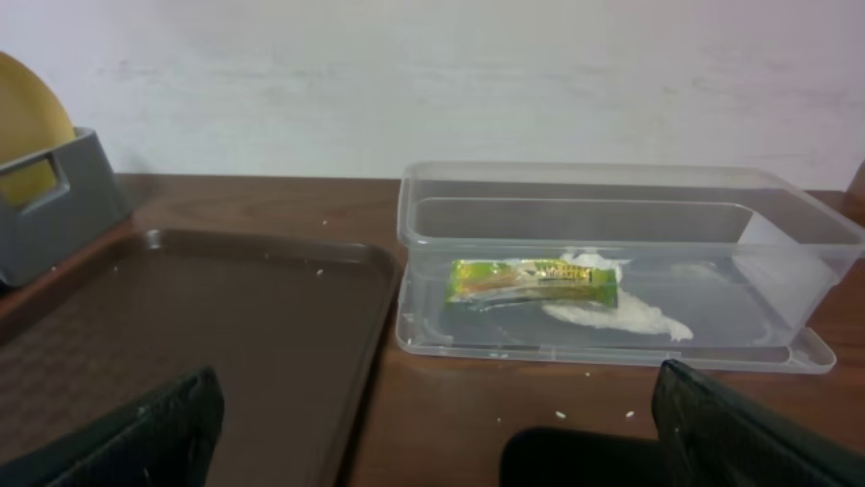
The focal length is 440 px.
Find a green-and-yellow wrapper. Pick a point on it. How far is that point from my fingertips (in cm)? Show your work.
Where the fingertips would meet: at (427, 402), depth ≈ 9.5 cm
Green-and-yellow wrapper: at (491, 283), depth ≈ 35.0 cm
Ahead = object depth - fingertip depth = 35.0 - 9.5 = 25.5 cm
Right of the fingertips ≈ 5.0 cm
Down from the fingertips ≈ -0.1 cm
Total distance = √(ahead² + right² + down²) = √(25.5² + 5.0² + (-0.1)²) = 26.0 cm
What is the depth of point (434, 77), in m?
0.54
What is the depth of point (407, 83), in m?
0.54
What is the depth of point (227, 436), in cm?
26.9
